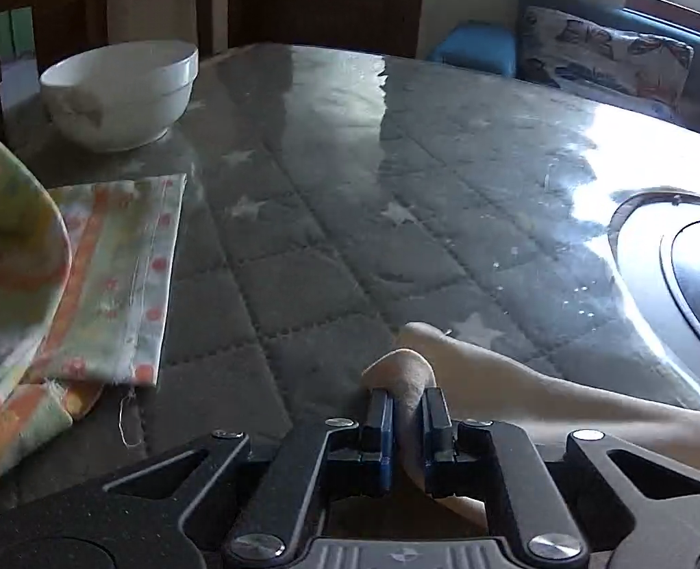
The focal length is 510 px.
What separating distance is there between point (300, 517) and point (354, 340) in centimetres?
13.6

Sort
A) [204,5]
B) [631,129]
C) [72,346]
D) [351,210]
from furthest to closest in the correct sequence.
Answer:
[204,5] → [631,129] → [351,210] → [72,346]

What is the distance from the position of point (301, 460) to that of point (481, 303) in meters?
0.16

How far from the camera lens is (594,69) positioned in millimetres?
1401

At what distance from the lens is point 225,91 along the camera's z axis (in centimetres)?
45.3

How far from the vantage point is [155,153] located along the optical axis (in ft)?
1.12

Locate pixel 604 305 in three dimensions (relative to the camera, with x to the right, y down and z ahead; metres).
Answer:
(0.127, 0.011, 0.232)

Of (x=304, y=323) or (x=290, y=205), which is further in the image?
(x=290, y=205)

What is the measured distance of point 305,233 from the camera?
268 millimetres

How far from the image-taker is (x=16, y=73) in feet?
8.98

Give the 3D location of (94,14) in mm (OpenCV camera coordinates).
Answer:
(-928, -933, 1449)

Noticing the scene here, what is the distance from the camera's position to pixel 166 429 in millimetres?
169

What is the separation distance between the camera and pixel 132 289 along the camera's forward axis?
220mm

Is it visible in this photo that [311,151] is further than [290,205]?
Yes

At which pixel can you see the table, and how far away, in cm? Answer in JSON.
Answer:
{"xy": [335, 222], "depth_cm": 27.8}

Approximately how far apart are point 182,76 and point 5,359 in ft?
0.79

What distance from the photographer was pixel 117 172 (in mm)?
318

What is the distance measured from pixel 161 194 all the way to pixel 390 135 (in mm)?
183
